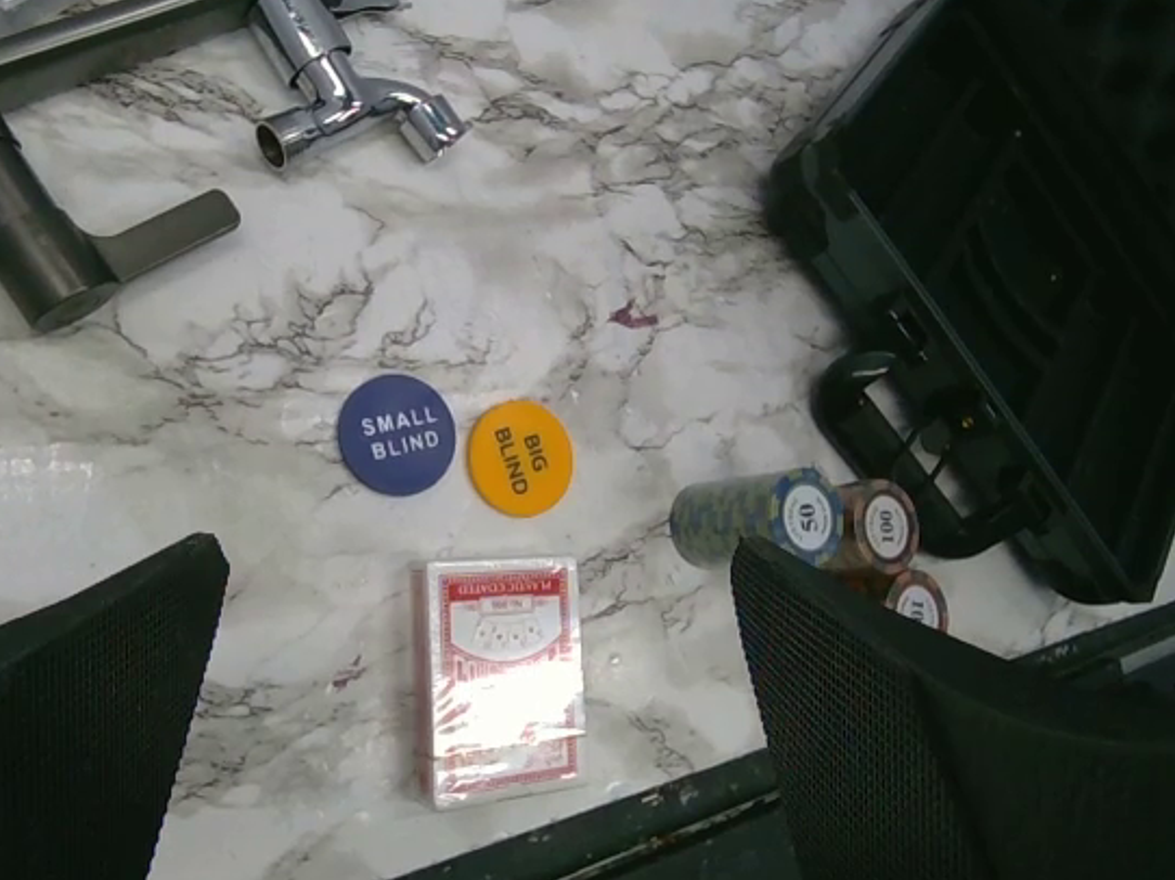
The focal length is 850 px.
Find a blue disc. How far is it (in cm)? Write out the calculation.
Pixel: (395, 436)
Opposite edges: (395, 376), (395, 495)
Span in the image = 495 - 376 = 119 px
Real span ≈ 4.7 cm
Depth = focal length × real span / span in the image = 850 × 4.7 / 119 = 33.6 cm
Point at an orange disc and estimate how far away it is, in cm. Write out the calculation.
Pixel: (519, 456)
Opposite edges: (502, 404), (538, 513)
Span in the image = √((538 - 502)² + (513 - 404)²) = 115 px
Real span ≈ 4.8 cm
Depth = focal length × real span / span in the image = 850 × 4.8 / 115 = 35.5 cm
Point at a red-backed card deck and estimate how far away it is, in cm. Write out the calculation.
Pixel: (499, 679)
Opposite edges: (494, 560), (503, 796)
Span in the image = √((503 - 494)² + (796 - 560)²) = 236 px
Real span ≈ 8.8 cm
Depth = focal length × real span / span in the image = 850 × 8.8 / 236 = 31.7 cm
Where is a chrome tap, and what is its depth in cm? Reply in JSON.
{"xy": [347, 81], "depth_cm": 32.2}
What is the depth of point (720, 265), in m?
0.428
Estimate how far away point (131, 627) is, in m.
0.114
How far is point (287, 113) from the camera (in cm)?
31.1
